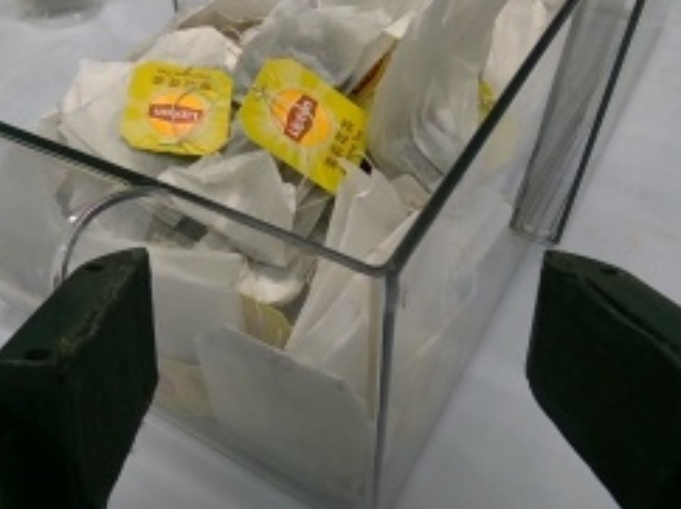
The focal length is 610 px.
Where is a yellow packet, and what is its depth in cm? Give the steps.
Position in the image: (302, 122)
Edge pixels: (253, 87), (361, 159)
Apparent span = sqrt((361 - 253)**2 + (159 - 87)**2) = 130 px
Actual span ~ 3.2 cm
Distance from the camera = focal length * actual span / apparent span = 610 * 3.2 / 130 = 15.0 cm
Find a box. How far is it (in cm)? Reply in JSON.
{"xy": [327, 403], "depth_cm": 11.0}
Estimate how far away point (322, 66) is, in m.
0.16
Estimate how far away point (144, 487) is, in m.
0.16
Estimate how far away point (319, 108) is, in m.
0.15
